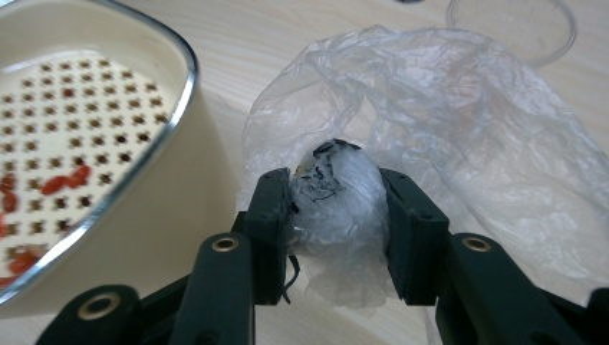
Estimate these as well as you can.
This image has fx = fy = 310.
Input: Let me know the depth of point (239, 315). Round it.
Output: About 2 inches.
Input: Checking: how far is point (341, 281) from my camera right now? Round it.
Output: About 4 inches.
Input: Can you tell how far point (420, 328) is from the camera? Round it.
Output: About 8 inches.
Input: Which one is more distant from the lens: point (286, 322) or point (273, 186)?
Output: Point (286, 322).
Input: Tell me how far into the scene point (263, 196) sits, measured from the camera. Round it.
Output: About 3 inches.
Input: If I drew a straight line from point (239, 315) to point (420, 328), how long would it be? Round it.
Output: About 7 inches.
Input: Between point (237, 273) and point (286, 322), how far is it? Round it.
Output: About 7 inches.
